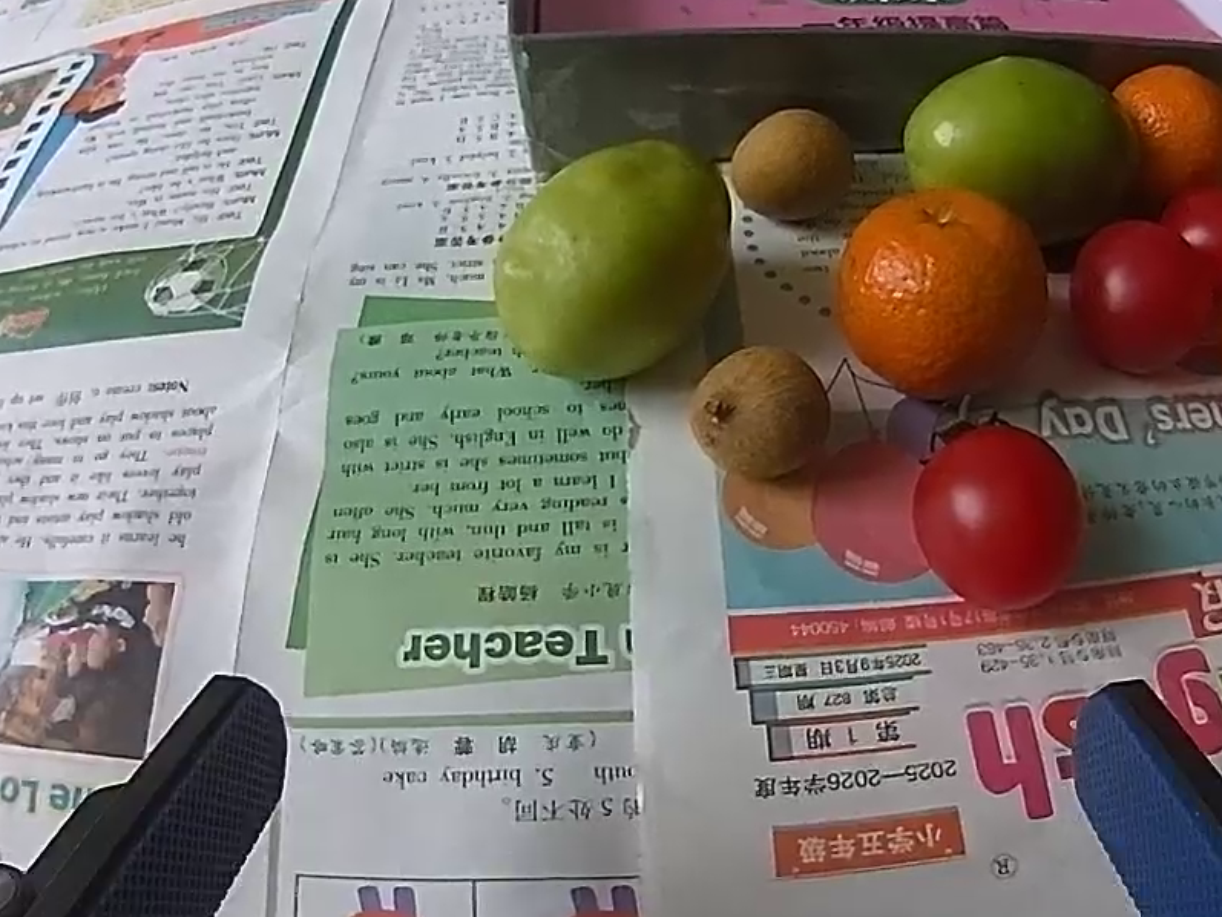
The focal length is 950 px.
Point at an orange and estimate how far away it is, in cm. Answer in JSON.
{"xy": [942, 282], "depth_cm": 16.2}
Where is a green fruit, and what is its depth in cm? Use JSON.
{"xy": [611, 261], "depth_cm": 16.4}
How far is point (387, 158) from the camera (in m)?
0.23
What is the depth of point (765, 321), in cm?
19.7
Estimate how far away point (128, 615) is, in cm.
15.5
